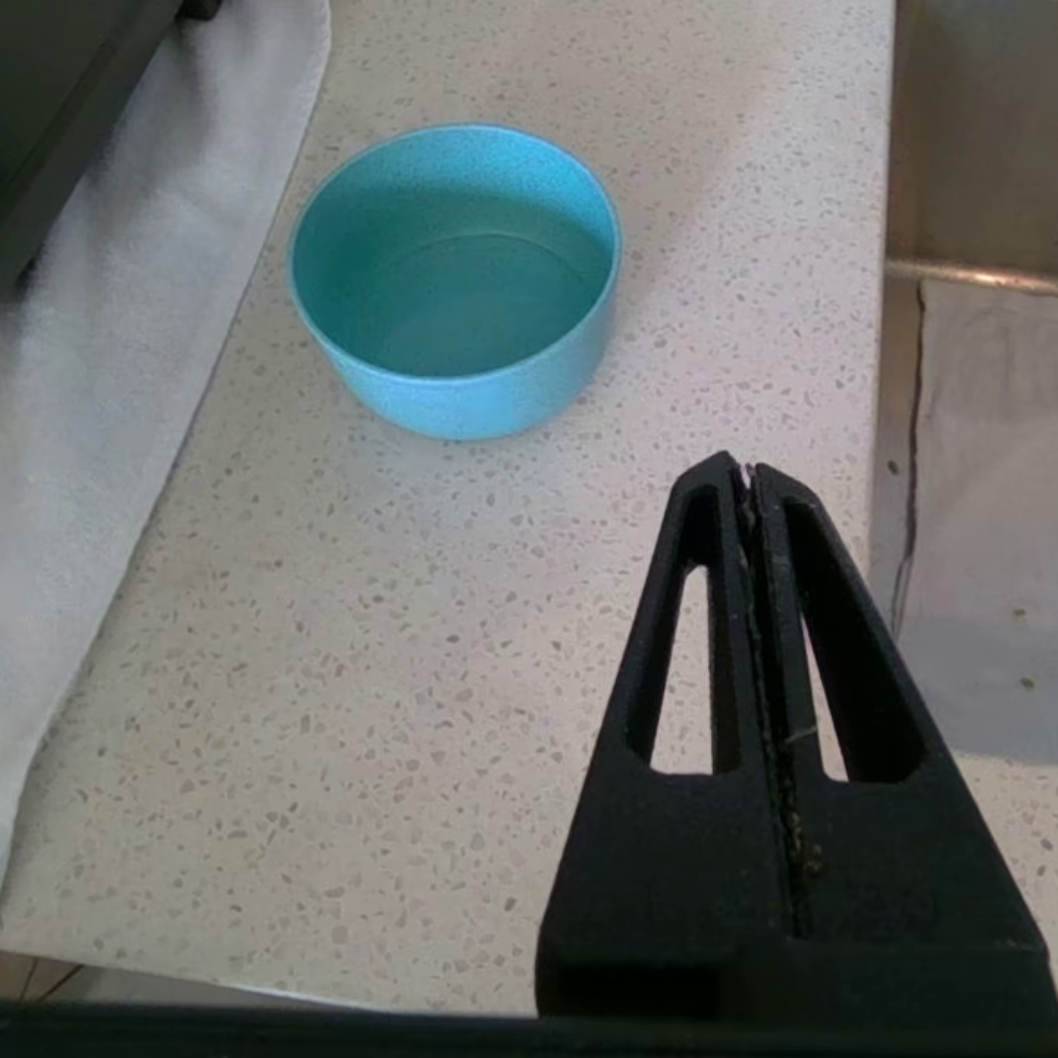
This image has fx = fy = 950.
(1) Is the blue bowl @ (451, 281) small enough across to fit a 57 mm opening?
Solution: Nope
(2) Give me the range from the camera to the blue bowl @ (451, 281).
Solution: ~14.0 in
